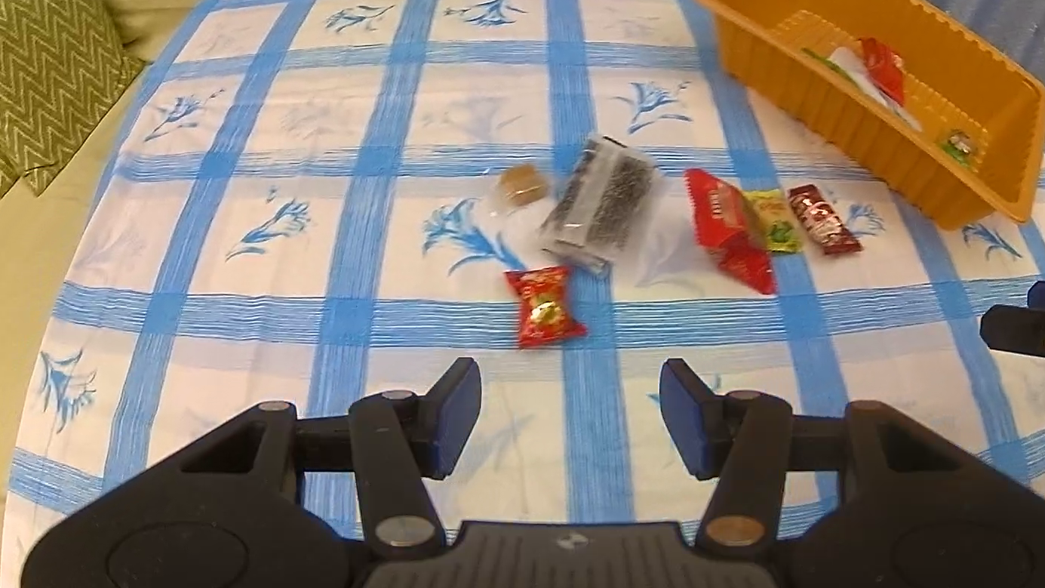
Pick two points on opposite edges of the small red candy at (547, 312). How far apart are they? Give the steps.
Real size ≈ 3.6 cm
Edges: (539, 269), (553, 341)
Size in pixels = √((553 − 539)² + (341 − 269)²) = 73 px
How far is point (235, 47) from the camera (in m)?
0.392
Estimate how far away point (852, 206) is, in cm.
33.3
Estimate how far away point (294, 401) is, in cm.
23.4
